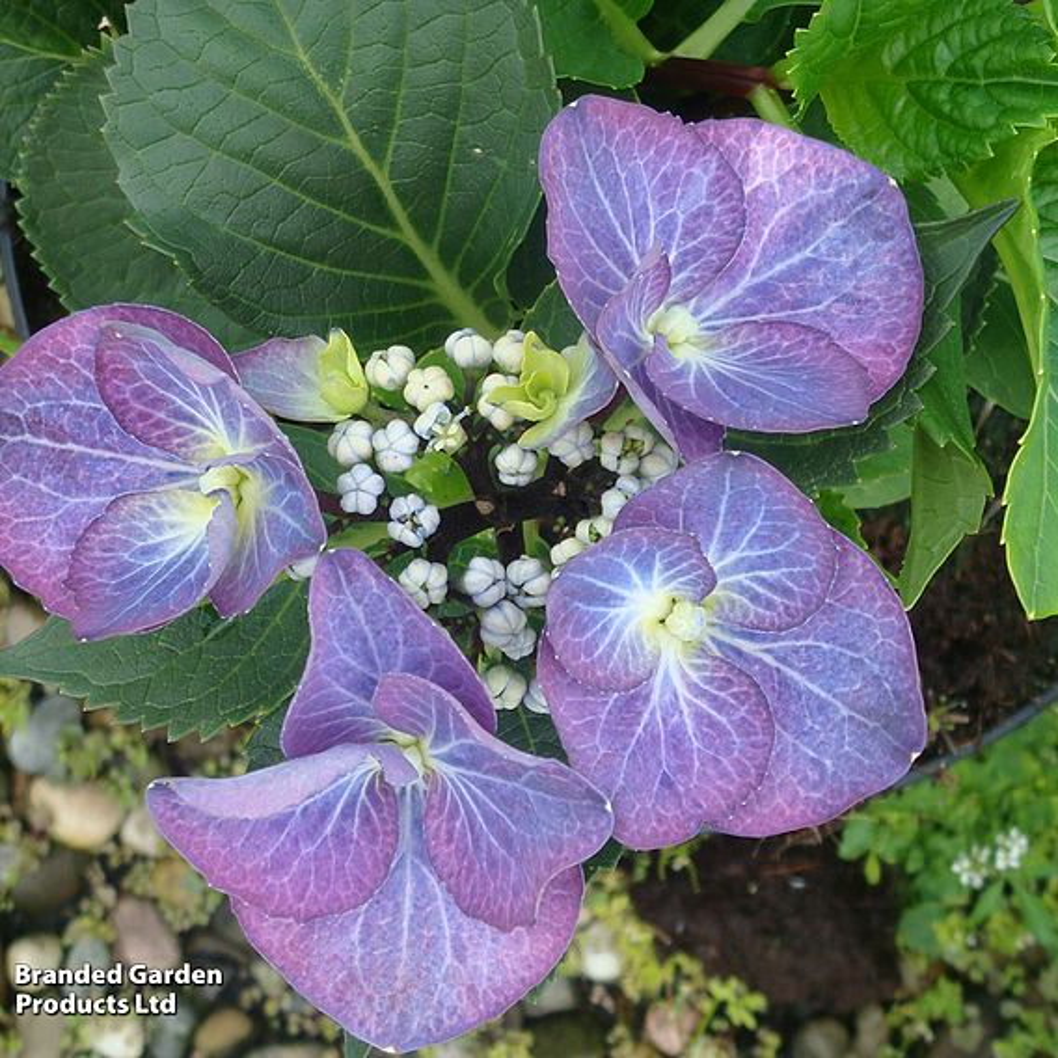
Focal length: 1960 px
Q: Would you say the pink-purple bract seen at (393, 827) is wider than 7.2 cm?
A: No
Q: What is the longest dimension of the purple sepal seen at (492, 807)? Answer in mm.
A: Estimated 28 mm.
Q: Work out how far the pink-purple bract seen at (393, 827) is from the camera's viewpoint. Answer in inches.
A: Looks like 9 in.
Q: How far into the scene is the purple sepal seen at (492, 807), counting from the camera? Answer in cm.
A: The camera is 21 cm from the purple sepal seen at (492, 807).
